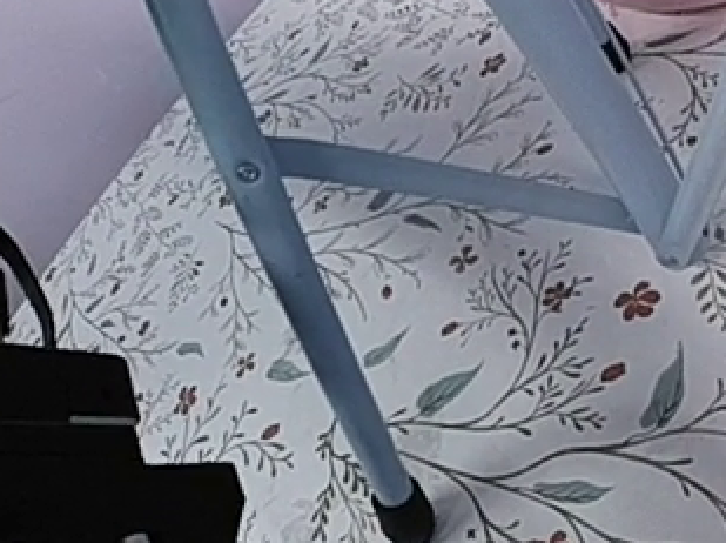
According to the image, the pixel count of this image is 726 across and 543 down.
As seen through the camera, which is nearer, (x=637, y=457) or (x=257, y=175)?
(x=257, y=175)

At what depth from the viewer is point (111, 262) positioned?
0.614 metres

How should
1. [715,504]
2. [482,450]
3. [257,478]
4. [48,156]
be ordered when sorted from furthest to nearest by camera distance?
[48,156] > [257,478] > [482,450] > [715,504]

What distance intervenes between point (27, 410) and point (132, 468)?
24 millimetres

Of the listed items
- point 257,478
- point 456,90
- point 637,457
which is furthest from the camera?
point 456,90

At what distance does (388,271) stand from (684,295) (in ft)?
0.504

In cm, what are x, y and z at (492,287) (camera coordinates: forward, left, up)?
(33.0, -5.4, -0.7)

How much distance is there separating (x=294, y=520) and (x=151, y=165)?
435mm

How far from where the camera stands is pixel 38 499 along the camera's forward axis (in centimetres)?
9.9

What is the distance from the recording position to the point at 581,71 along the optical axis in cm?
20.0

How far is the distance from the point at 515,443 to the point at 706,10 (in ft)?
0.732

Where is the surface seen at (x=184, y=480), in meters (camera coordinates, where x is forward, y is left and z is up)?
(0.118, 0.028, -0.032)

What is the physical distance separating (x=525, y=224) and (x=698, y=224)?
12.4 centimetres

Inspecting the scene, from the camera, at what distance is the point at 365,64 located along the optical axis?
527 millimetres

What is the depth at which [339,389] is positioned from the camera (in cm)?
22.9

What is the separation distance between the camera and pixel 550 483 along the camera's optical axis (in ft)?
0.846

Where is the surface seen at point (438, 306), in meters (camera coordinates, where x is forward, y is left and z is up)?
(0.344, -0.032, -0.015)

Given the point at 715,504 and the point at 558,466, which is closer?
the point at 715,504

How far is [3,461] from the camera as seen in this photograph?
0.095 metres

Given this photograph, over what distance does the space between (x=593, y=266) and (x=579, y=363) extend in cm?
4.2

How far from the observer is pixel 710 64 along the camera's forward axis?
323 mm

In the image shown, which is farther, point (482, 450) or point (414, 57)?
point (414, 57)

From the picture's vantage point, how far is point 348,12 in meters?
0.599
